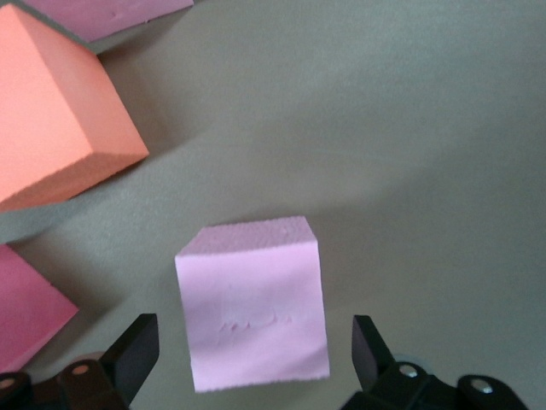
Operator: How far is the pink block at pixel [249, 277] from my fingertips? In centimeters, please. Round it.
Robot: 4
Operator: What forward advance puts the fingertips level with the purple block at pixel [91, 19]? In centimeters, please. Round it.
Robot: 1
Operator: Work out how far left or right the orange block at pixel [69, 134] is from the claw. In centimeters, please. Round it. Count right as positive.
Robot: -7
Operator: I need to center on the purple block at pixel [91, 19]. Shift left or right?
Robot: left
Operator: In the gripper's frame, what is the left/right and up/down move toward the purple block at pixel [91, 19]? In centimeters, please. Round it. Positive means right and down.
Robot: (-8, -15)
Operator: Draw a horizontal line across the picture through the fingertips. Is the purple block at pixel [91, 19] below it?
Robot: no
